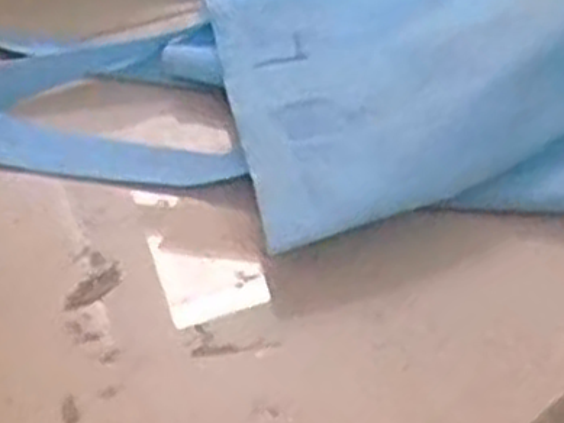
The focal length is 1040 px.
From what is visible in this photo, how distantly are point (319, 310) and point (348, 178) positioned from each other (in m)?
0.068

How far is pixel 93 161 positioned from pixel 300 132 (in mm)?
121

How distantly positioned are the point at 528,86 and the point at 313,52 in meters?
0.119

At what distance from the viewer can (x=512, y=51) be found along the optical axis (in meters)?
0.536

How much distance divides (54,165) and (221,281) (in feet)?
0.401

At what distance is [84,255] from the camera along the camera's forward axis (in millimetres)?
540

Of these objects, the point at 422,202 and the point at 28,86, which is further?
the point at 28,86

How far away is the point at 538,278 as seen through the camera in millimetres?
514

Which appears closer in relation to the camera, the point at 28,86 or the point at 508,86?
the point at 508,86

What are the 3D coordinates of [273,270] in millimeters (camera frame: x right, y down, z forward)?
(-4, 30, 529)

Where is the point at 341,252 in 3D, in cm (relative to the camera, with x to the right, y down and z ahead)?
(3.1, 2.1, 53.1)

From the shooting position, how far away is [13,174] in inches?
22.51

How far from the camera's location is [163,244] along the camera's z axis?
0.542 metres

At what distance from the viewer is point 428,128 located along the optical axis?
1.732 ft

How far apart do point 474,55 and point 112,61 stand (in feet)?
0.678

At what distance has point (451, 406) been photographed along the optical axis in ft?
1.606

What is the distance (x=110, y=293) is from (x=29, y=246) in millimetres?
53

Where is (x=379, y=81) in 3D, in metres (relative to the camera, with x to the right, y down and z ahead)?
(0.052, -0.069, 0.548)

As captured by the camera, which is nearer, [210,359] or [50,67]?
[210,359]

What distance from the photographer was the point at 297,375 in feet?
1.634

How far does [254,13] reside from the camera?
0.596m
